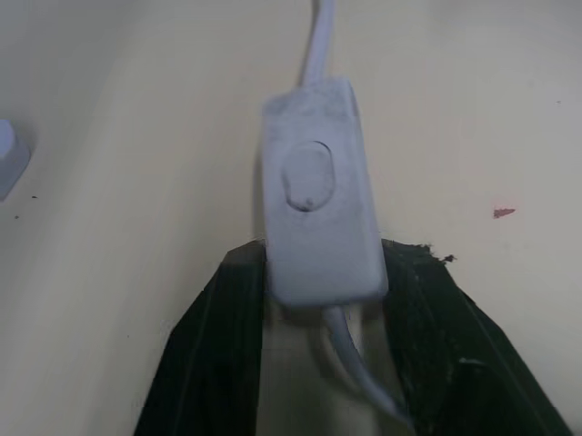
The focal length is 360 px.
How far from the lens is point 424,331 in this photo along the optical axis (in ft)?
0.222

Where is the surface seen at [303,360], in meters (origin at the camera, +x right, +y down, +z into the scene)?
(0.003, 0.036, 0.092)

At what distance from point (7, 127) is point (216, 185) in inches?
3.55

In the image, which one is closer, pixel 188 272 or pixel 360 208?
pixel 360 208

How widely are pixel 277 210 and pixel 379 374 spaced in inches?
1.85

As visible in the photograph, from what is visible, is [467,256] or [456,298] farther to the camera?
[467,256]

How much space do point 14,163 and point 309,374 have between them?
0.134 metres

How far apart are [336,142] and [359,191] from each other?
13 millimetres

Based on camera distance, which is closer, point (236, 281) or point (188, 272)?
point (236, 281)

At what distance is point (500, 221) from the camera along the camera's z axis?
0.333ft

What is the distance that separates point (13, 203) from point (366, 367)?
0.461ft

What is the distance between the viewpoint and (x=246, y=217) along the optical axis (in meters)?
0.112

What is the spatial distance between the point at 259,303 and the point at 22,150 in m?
0.124

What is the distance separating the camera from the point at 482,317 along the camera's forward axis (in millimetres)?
66

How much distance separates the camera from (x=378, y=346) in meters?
0.089

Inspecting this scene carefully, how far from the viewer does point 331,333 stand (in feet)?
0.293

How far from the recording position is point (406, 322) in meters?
0.075

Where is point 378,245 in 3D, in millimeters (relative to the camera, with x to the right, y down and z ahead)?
(20, 6, 83)

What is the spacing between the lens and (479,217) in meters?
0.102

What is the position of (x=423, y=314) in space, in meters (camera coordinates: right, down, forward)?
(0.025, 0.018, 0.068)

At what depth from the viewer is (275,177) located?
0.084 metres
